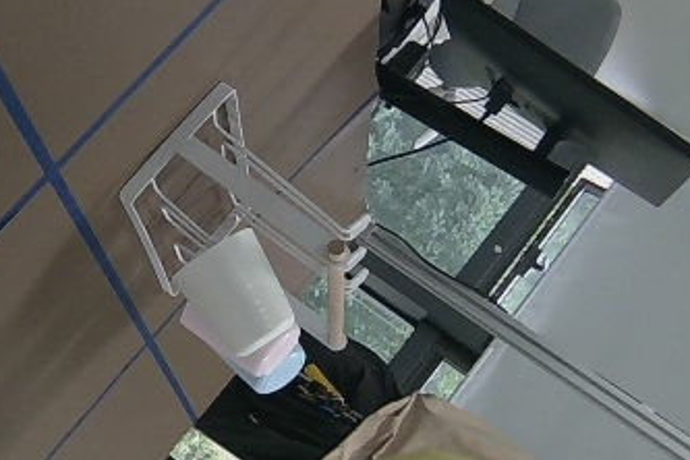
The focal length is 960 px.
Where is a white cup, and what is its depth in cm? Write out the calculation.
Location: (228, 284)
Edges: (209, 250), (267, 343)
Apparent span = √((267 - 209)² + (343 - 250)²) = 110 px
Actual span ≈ 8.4 cm
Distance from the camera = focal length × actual span / apparent span = 960 × 8.4 / 110 = 73.3 cm
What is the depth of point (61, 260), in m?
0.749
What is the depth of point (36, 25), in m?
0.553
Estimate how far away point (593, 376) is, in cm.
135.7
